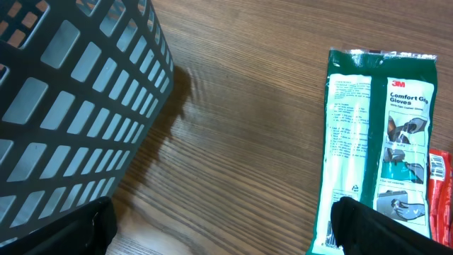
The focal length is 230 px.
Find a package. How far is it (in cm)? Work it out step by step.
Location: (381, 83)
Endpoints: (324, 151), (427, 156)
Apparent span = √((427 − 324)² + (156 − 151)²) = 103 px
Actual span ≈ 12.5 cm
Depth = focal length × actual span ÷ apparent span = 230 × 12.5 ÷ 103 = 27.9 cm
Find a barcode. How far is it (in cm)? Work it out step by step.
Location: (436, 160)
Endpoints: (437, 155), (438, 179)
Apparent span = √((438 − 437)² + (179 − 155)²) = 24 px
Actual span ≈ 3.0 cm
Depth = focal length × actual span ÷ apparent span = 230 × 3.0 ÷ 24 = 28.8 cm
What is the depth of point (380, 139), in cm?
28.8
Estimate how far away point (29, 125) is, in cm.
13.2
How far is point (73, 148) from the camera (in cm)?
17.7
